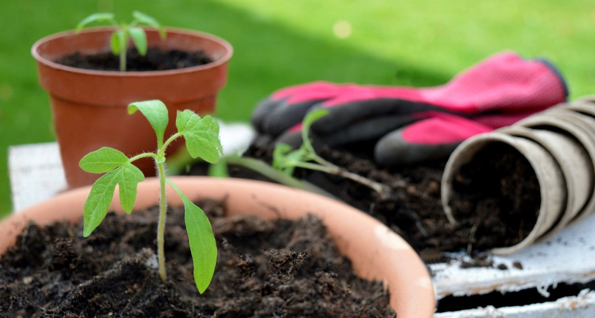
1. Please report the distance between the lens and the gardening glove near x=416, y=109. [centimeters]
54.3
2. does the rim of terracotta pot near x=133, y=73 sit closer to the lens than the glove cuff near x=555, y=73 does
yes
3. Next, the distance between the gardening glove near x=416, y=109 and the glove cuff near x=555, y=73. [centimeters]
9.9
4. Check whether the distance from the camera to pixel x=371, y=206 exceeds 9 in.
yes
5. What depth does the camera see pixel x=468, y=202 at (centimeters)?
46.9
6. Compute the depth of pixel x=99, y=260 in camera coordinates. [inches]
14.9
